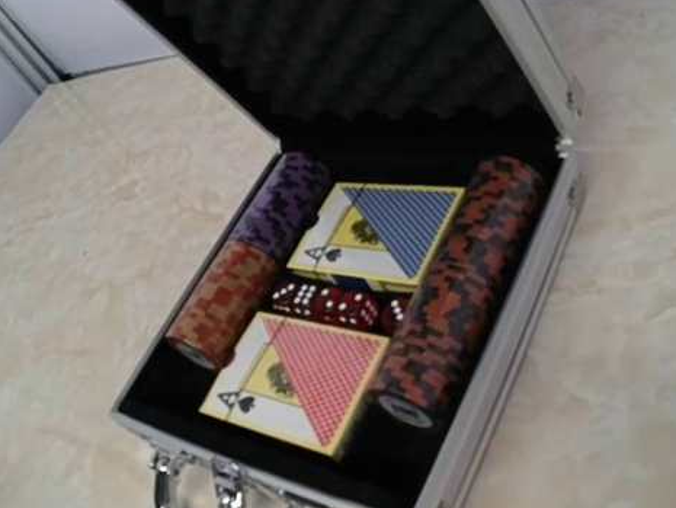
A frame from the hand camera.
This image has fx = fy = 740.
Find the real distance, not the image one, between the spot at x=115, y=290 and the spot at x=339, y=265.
~215 mm
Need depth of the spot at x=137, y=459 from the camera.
~416 mm
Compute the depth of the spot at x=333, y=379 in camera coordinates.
~350 mm
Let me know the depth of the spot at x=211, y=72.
~433 mm
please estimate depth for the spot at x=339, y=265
~400 mm
